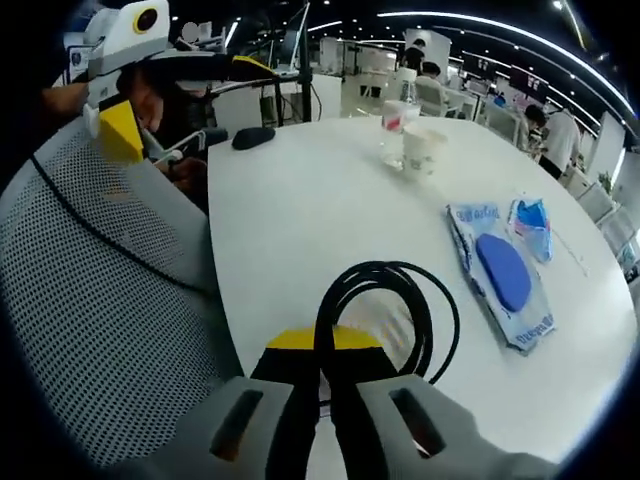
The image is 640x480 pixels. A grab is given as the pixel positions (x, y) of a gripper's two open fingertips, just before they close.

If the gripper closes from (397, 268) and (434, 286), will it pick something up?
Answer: No

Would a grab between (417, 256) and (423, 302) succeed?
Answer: Yes

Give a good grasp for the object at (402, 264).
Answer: [[406, 261], [425, 295]]

